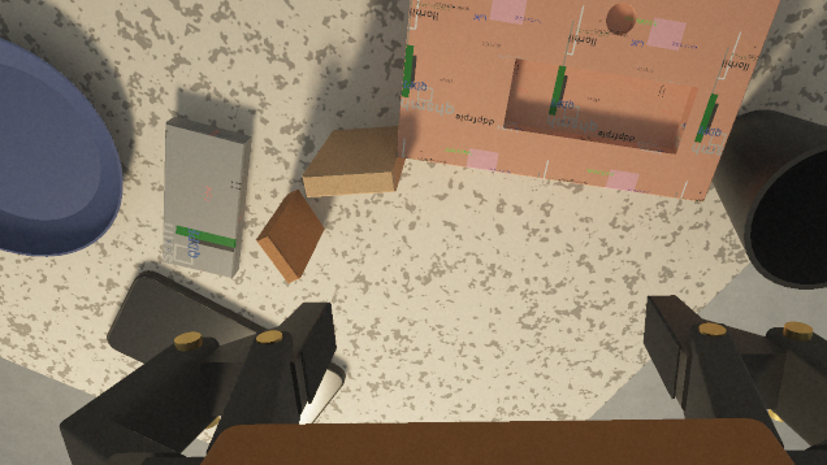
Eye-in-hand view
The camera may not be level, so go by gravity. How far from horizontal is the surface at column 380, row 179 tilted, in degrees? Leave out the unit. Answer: 1
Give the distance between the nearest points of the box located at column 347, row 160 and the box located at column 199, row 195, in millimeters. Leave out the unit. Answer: 48
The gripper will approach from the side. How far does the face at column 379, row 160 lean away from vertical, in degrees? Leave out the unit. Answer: 0
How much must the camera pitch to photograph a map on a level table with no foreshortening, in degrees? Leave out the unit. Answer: 28
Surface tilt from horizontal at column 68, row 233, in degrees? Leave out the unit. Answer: 30
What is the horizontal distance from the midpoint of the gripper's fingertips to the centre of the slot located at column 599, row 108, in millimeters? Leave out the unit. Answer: 56
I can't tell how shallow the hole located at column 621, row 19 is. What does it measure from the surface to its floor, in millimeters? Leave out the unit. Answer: 5
